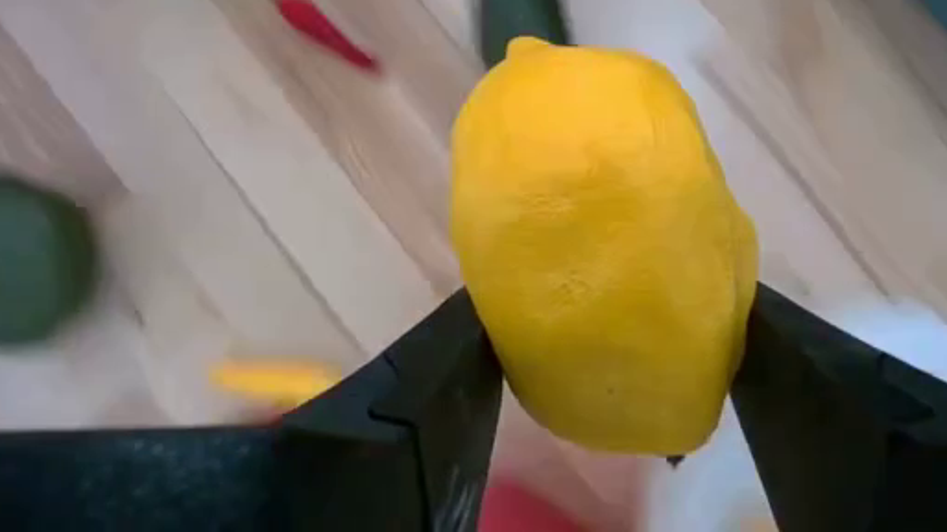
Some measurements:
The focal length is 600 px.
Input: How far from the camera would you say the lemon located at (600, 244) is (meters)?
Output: 0.082
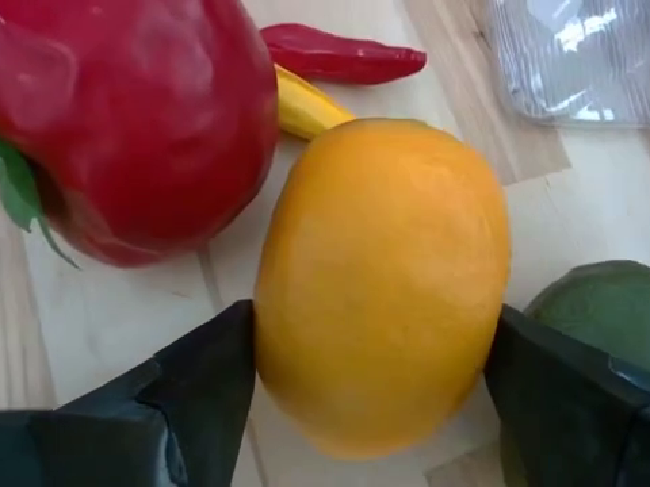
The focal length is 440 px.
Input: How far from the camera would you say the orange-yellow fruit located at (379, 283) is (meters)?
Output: 0.081
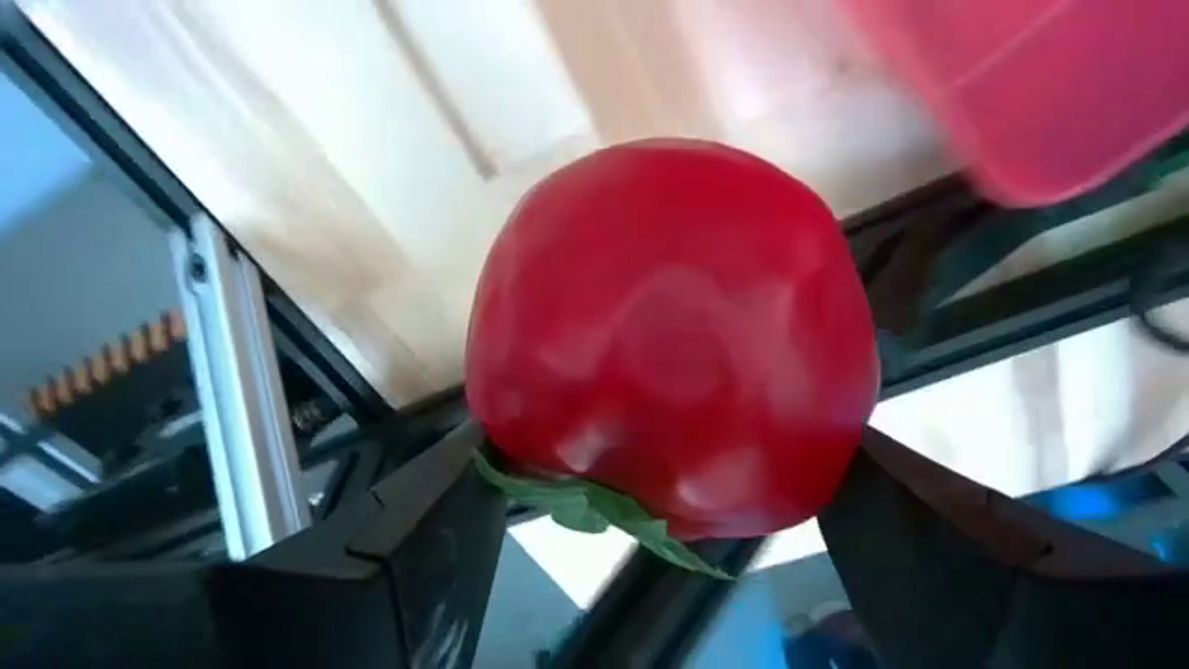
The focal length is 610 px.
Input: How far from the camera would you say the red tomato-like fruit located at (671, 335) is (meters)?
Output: 0.082
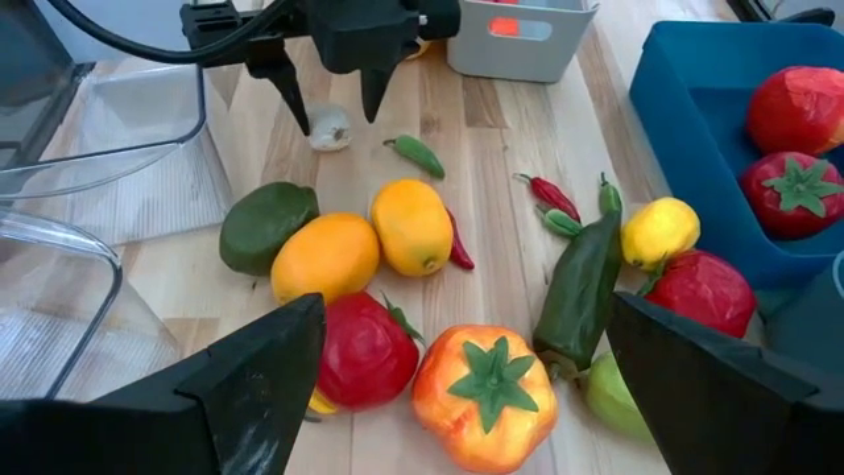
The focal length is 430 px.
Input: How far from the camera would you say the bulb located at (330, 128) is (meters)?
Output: 0.351
